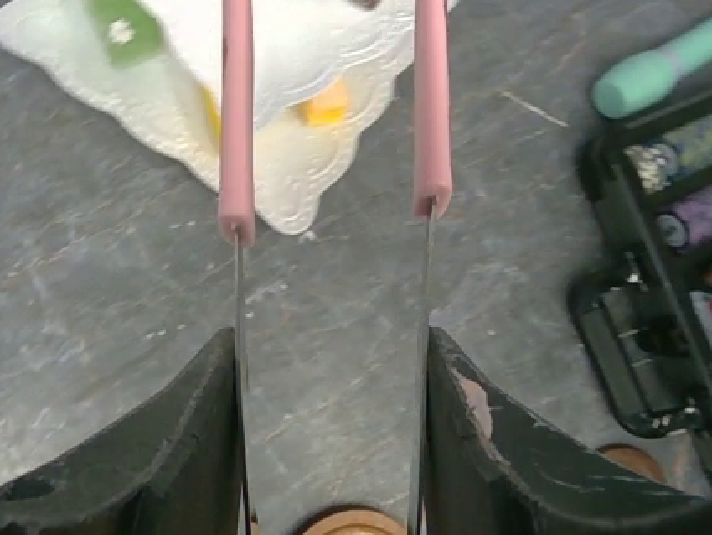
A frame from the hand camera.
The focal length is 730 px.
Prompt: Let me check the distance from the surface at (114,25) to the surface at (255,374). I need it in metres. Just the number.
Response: 0.247

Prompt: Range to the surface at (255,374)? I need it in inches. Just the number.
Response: 19.8

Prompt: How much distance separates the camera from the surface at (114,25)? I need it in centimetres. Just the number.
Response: 45.0

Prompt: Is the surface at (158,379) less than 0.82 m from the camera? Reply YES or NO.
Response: YES

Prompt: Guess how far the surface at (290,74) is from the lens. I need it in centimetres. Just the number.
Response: 39.1

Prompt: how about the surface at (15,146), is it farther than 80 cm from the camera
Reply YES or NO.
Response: NO

